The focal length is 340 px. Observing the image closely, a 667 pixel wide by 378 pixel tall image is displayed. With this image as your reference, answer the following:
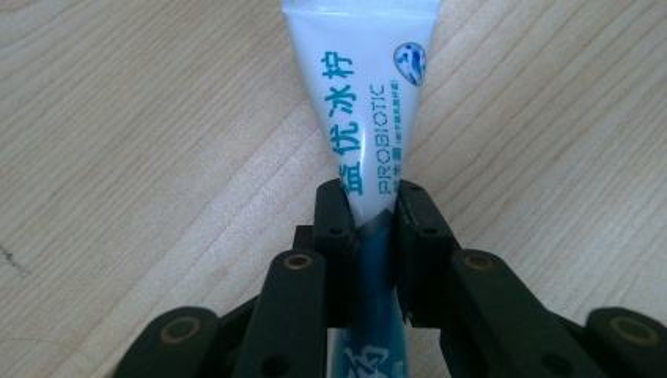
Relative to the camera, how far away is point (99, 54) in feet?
0.401

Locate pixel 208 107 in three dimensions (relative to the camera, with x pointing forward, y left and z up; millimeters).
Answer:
(121, 45, 29)

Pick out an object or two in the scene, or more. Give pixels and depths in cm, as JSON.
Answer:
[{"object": "toothpaste tube", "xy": [357, 118], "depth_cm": 8.1}]

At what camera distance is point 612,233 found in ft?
0.382

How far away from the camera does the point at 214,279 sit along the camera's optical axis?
124 millimetres

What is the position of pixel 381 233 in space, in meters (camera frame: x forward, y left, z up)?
(0.088, -0.012, -0.012)

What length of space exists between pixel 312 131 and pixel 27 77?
4.19 inches

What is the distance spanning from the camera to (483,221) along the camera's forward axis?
118 millimetres

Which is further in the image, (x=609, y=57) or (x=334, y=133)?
(x=609, y=57)

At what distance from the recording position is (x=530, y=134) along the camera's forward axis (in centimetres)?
11.7

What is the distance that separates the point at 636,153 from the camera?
0.115 m

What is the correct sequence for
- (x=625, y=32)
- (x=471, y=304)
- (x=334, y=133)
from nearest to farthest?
(x=471, y=304), (x=334, y=133), (x=625, y=32)

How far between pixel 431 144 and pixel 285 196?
54 millimetres

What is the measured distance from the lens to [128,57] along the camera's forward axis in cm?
12.2

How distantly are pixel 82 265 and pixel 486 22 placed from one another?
16.9 centimetres

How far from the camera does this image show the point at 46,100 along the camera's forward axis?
0.124m

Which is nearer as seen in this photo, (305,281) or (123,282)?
(305,281)

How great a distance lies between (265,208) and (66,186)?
0.074 meters
